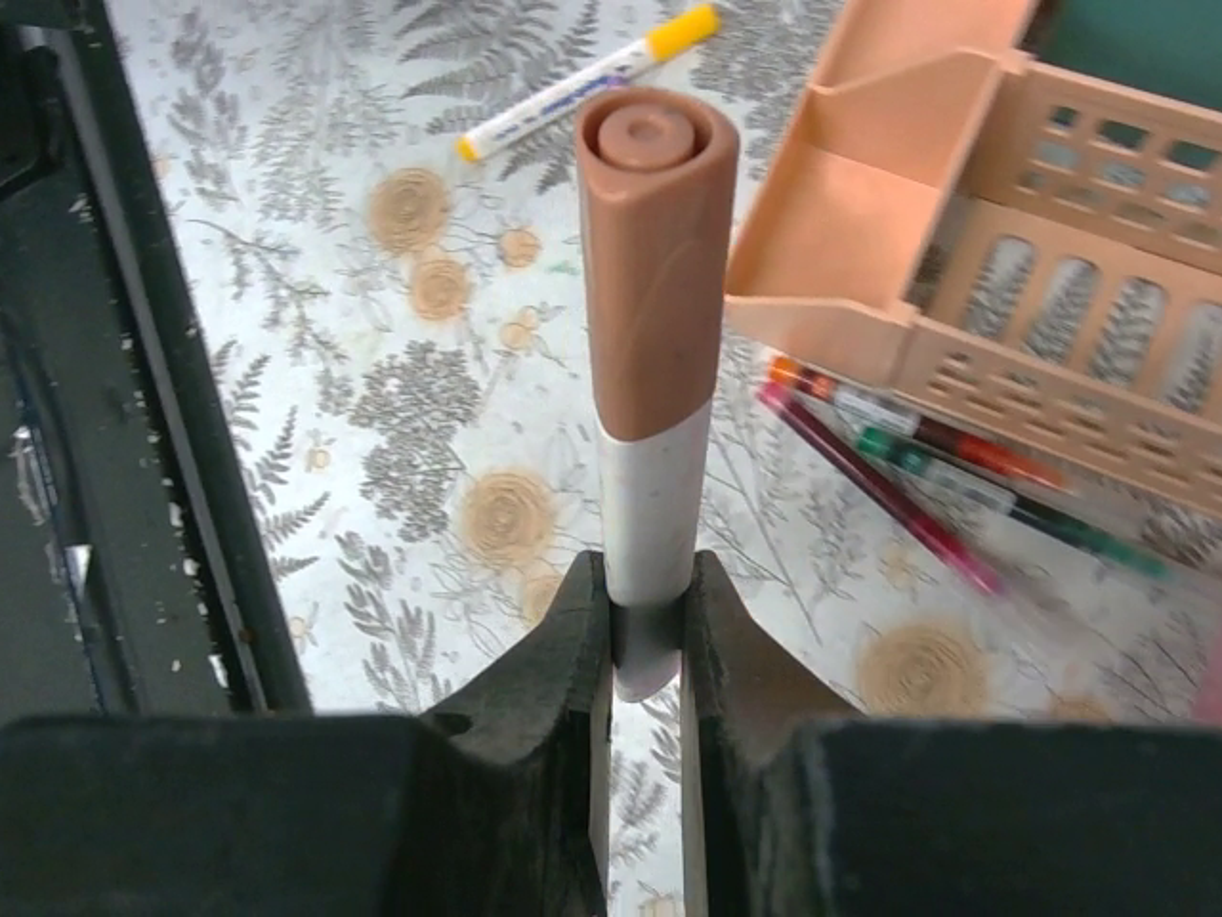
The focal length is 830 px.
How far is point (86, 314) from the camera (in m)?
0.393
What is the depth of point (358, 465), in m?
0.356
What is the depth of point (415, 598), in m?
0.343
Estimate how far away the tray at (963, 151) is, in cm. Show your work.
True span ≈ 11.5 cm
Edges: (1075, 465), (1203, 109)
Apparent span = √((1203 − 1075)² + (465 − 109)²) = 378 px
Distance from the camera = focal length × true span / apparent span = 830 × 11.5 / 378 = 25.3 cm
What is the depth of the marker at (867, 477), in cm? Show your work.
True span ≈ 11.4 cm
Edges: (764, 387), (999, 593)
Apparent span = √((999 − 764)² + (593 − 387)²) = 313 px
Distance from the camera = focal length × true span / apparent span = 830 × 11.4 / 313 = 30.2 cm
